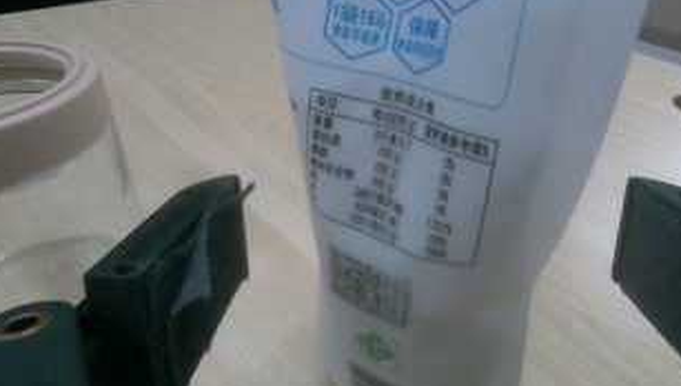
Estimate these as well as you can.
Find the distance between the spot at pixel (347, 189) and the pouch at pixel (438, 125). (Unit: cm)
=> 2.4 cm
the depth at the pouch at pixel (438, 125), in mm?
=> Somewhere near 83 mm.
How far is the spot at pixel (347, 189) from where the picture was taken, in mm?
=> About 98 mm from the camera.
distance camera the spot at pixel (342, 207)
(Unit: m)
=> About 0.100 m.
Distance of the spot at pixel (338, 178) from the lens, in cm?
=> The camera is 9.8 cm from the spot at pixel (338, 178).
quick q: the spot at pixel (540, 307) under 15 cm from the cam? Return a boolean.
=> False
